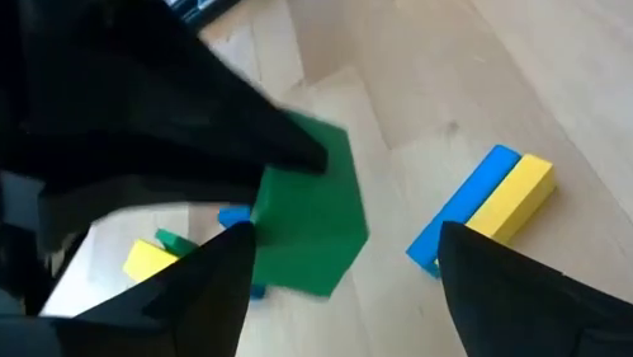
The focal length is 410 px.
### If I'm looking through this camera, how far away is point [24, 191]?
10.7cm.

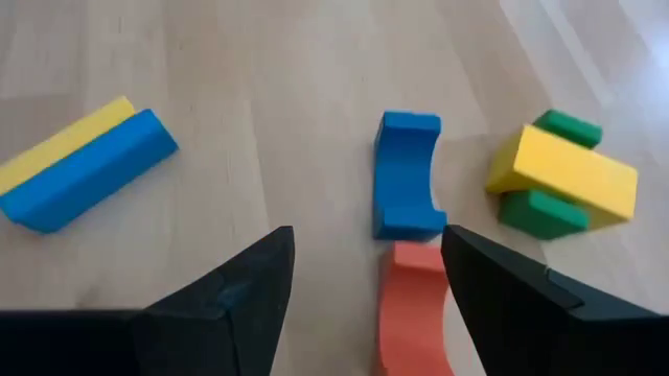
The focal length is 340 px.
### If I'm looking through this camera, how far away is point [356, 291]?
16.8cm.

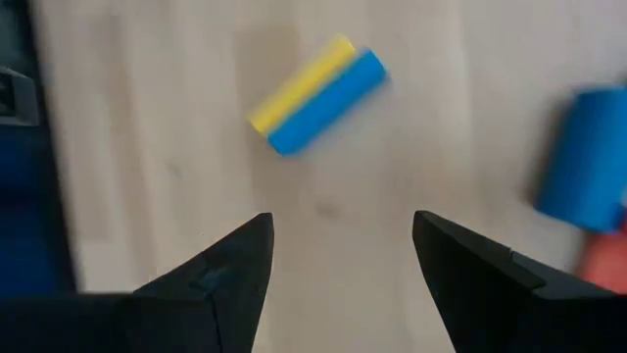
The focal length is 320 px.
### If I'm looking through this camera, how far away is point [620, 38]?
15.0cm.

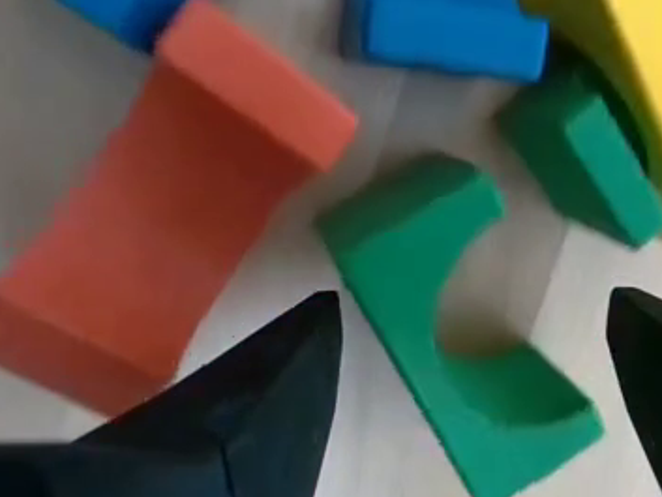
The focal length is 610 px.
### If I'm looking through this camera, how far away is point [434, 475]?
14.7cm.

